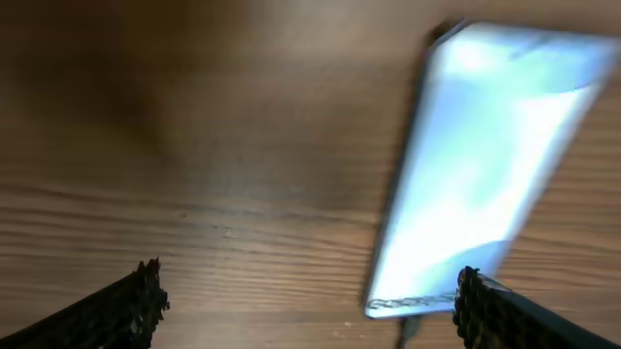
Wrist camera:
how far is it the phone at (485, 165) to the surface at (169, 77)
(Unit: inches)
Best guess: 5.3 in.
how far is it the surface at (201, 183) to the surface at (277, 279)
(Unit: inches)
Best guess: 2.7 in.
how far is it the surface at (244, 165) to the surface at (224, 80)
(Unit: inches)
Best guess: 1.3 in.
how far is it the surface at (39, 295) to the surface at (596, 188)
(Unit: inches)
Best guess: 11.4 in.
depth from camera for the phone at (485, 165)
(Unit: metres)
Looks like 0.142 m.
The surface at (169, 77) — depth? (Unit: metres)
Looks like 0.106 m.
